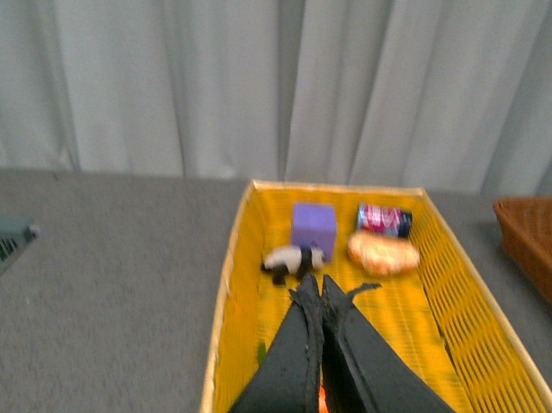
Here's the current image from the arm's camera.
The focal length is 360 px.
<question>Give the depth of pixel x=452, y=178 relative to the camera. (in cm) Just the number.</question>
<answer>71.1</answer>
<question>Please tell me the depth of pixel x=66, y=113 as seen from the camera. (in cm) Just the number.</question>
<answer>66.6</answer>
<question>Point to the yellow tray basket.</question>
<answer>x=227, y=290</answer>
